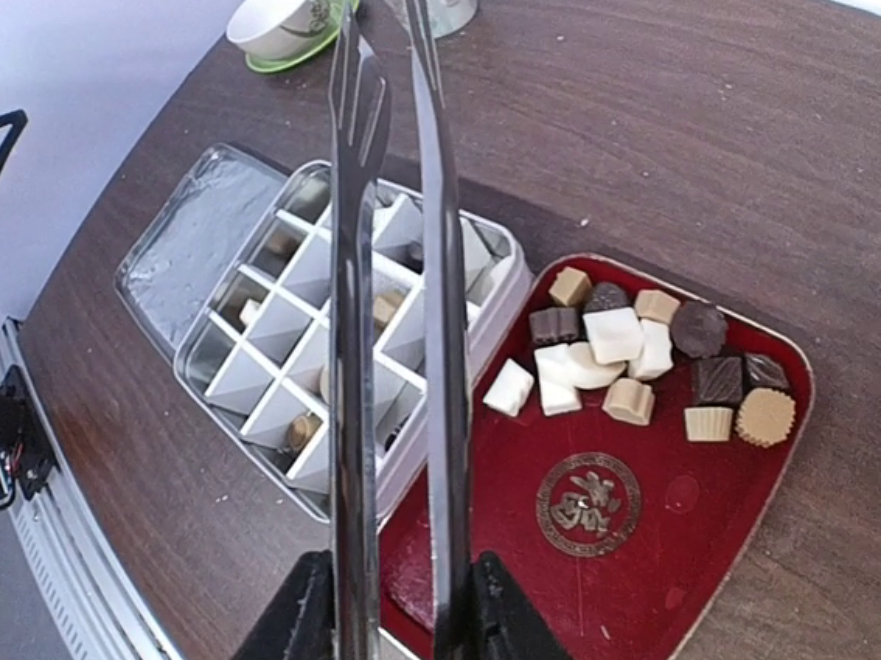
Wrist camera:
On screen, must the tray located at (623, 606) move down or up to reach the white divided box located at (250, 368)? up
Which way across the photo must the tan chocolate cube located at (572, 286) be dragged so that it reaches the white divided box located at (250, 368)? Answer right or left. left
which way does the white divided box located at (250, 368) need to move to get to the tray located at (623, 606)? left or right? right
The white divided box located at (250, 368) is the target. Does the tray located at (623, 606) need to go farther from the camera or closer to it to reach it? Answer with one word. farther
